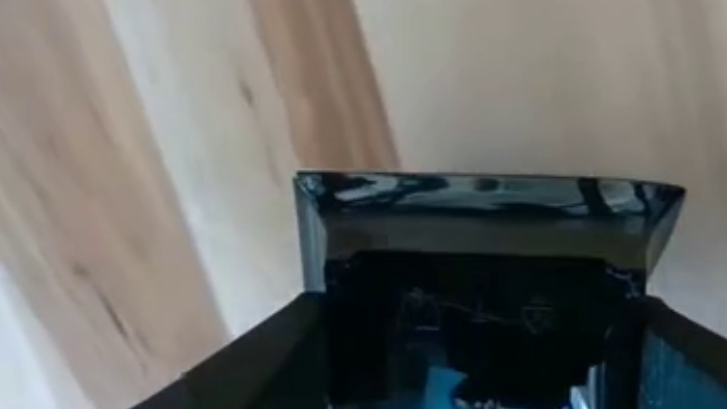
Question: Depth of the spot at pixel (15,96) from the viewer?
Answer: 124 millimetres

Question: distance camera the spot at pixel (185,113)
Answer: 119 millimetres

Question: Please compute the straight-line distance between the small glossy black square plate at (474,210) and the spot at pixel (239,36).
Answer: 51 millimetres

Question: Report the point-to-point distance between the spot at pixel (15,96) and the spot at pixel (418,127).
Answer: 71 millimetres

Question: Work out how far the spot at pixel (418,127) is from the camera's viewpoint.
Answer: 113 millimetres

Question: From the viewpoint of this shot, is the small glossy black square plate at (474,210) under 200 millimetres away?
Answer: Yes

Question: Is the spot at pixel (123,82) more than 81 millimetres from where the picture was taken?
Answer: Yes

